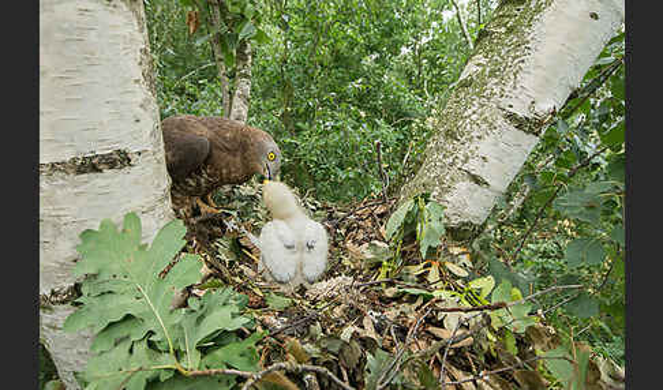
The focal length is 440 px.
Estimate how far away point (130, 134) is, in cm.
52.7
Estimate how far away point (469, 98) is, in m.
0.787
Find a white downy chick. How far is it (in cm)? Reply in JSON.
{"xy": [291, 239], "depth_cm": 94.9}
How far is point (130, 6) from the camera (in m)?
0.524
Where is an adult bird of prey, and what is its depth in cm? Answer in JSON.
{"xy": [213, 157], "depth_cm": 133.9}
